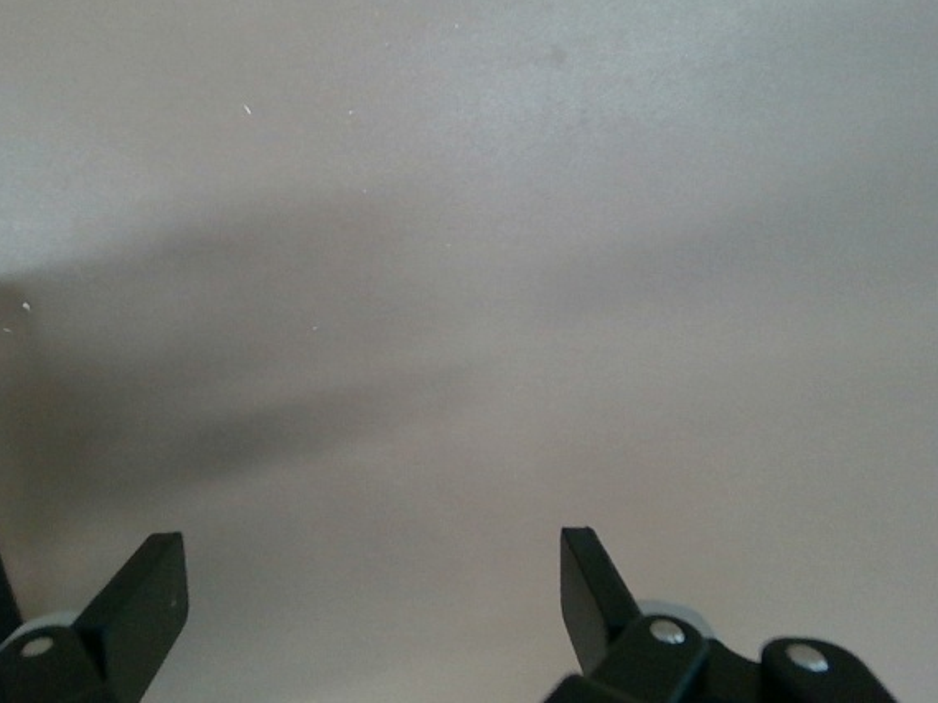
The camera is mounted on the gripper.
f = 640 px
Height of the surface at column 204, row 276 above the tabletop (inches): 0.0
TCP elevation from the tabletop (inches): 7.2
